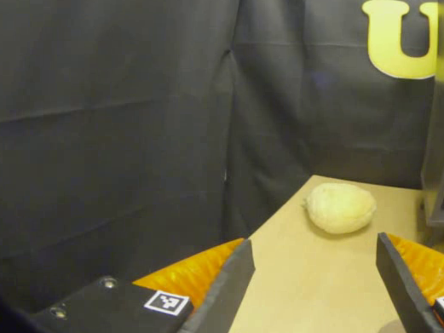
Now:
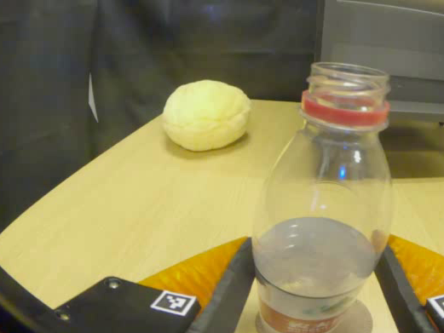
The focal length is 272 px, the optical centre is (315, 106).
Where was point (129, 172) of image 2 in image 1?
[286, 249]
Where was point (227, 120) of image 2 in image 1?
[361, 217]
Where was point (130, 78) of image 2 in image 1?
[260, 155]
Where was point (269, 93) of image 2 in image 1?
[382, 180]
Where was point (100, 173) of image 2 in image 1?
[261, 248]
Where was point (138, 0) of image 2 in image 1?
[270, 91]
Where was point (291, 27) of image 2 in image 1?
[404, 128]
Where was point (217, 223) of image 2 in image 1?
[353, 288]
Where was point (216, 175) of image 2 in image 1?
[350, 254]
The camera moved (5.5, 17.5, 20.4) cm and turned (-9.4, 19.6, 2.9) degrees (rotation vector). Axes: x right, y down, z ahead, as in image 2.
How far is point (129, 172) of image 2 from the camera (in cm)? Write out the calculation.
In image 1: (286, 249)
Lens distortion: too large to triangulate
Estimated depth ≈ 35.5 cm
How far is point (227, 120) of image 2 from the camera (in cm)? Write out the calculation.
In image 1: (361, 217)
Lens distortion: too large to triangulate
Estimated depth ≈ 44.2 cm
